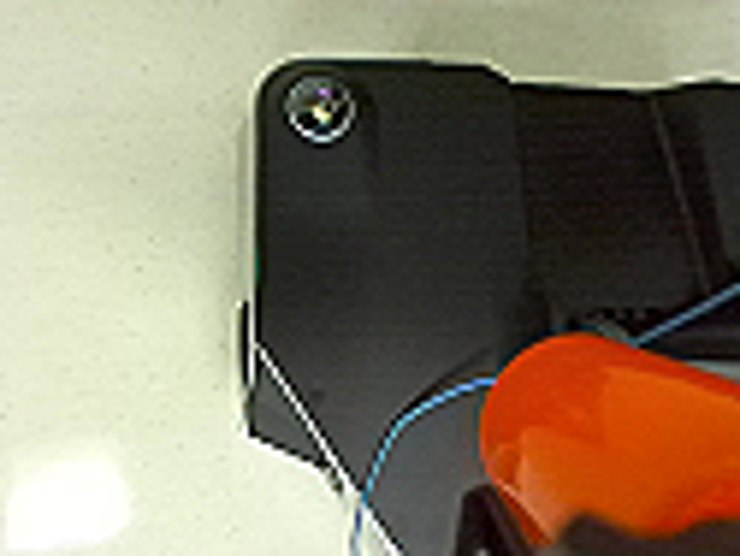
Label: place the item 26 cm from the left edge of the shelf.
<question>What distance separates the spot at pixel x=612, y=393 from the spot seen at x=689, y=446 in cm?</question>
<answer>3.7 centimetres</answer>
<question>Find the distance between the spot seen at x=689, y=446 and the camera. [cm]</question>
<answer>13.0 centimetres</answer>
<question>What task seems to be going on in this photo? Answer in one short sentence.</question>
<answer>It isn't clear, but a gripper may be about to handle the items on the pale surface.</answer>
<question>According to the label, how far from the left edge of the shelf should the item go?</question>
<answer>26 cm</answer>
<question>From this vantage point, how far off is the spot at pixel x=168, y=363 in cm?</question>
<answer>68.9 centimetres</answer>
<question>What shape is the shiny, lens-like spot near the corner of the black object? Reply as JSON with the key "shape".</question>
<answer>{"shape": "circle"}</answer>
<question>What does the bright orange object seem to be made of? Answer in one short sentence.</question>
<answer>It seems to be made of smooth plastic.</answer>
